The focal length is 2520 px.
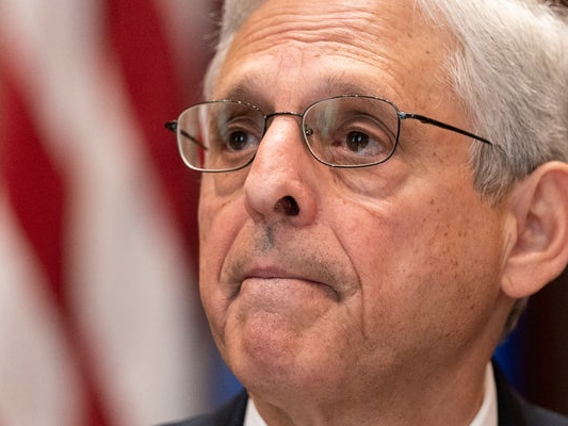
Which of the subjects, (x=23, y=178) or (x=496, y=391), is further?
(x=23, y=178)

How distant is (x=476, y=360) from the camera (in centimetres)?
388

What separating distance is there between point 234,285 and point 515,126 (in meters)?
0.55

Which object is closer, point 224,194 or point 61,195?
point 224,194

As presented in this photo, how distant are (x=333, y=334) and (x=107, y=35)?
298 cm

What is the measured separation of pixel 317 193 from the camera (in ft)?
11.5

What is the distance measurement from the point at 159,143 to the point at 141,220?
0.66ft

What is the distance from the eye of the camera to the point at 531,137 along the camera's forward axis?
3.85m

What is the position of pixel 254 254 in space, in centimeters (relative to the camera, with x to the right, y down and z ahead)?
(-4, 6, 346)

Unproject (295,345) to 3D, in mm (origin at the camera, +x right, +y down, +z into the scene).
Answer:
(16, 178, 3373)

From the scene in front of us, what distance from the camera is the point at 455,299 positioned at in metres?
3.61

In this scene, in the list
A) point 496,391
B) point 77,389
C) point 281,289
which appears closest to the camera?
point 281,289

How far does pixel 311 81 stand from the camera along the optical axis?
3.57m

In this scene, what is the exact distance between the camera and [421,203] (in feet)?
11.6

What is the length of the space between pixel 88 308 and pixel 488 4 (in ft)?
8.16

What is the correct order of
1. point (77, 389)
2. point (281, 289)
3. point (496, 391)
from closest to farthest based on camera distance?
point (281, 289), point (496, 391), point (77, 389)

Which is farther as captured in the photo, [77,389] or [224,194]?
[77,389]

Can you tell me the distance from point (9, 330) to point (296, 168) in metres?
2.65

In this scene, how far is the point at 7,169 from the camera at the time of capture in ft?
20.2

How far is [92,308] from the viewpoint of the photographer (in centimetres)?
609

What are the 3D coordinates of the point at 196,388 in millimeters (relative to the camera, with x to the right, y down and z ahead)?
(-217, 436, 6273)

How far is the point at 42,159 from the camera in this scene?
6168mm

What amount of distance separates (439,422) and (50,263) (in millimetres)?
2490
